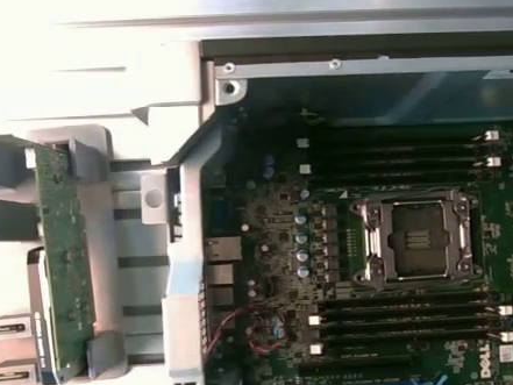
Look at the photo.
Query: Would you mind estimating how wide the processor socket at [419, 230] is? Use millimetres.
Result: 84
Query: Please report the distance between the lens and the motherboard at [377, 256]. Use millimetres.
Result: 359
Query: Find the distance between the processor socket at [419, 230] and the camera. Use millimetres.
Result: 364
